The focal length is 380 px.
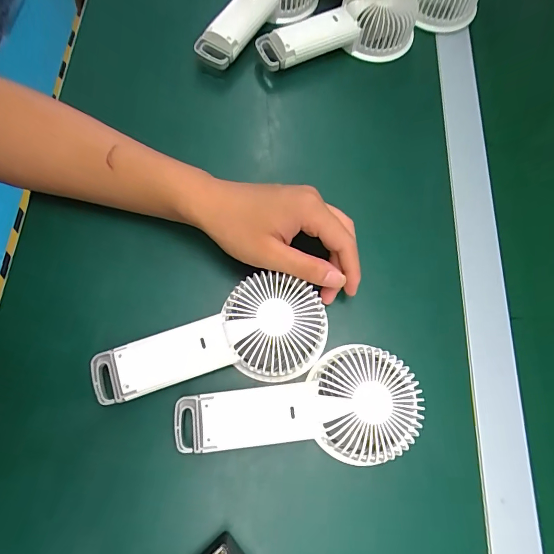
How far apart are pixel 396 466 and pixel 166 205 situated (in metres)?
0.27

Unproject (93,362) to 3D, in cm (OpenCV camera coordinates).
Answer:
(-13.9, 6.5, 28.6)

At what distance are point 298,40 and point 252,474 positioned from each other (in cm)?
44.4

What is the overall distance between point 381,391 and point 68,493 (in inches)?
9.33

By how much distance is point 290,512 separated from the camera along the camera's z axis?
28.6 cm

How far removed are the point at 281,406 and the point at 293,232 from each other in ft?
0.42

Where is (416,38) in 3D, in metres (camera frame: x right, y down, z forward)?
(0.163, -0.279, 0.441)

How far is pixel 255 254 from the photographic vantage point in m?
0.28

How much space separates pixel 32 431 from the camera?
11.37 inches

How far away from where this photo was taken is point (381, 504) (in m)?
0.29

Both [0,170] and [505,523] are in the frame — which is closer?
[505,523]

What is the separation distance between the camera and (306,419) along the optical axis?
0.27 m

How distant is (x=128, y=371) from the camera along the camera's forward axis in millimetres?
277

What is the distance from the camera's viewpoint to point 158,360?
0.28m

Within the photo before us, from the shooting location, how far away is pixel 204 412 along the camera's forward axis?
0.900ft

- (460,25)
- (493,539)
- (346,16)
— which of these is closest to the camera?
(493,539)

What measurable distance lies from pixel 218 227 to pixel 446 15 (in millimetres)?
385

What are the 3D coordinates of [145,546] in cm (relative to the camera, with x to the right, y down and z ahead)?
(-9.3, 19.0, 26.5)

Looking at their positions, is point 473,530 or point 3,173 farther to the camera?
point 3,173

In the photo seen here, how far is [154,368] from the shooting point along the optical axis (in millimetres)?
278

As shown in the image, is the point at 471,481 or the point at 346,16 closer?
the point at 471,481

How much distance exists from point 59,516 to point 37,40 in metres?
1.48

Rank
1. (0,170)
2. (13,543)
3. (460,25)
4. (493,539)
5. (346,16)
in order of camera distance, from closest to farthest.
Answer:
(13,543), (493,539), (0,170), (346,16), (460,25)
